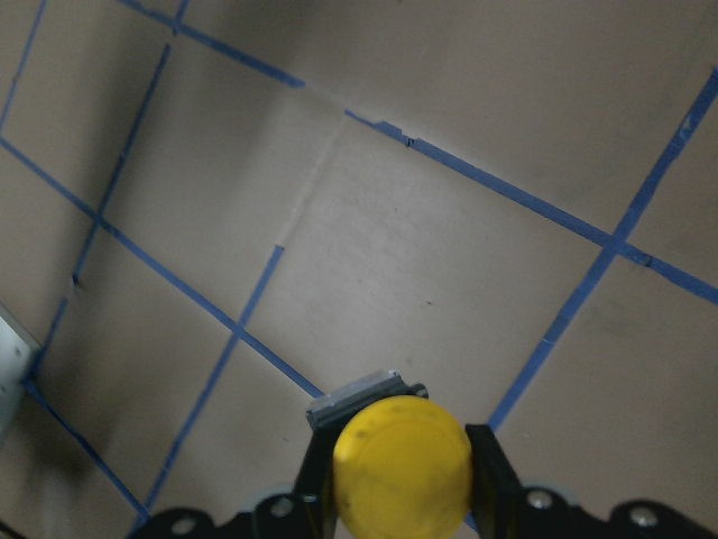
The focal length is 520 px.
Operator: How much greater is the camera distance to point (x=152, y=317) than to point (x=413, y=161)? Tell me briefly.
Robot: Estimated 5.3 in.
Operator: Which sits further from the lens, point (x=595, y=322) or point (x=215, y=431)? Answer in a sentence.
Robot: I'd go with point (x=215, y=431).
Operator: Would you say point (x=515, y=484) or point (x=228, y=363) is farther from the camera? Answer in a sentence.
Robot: My answer is point (x=228, y=363).
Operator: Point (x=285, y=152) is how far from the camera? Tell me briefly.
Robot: About 19.6 in from the camera.
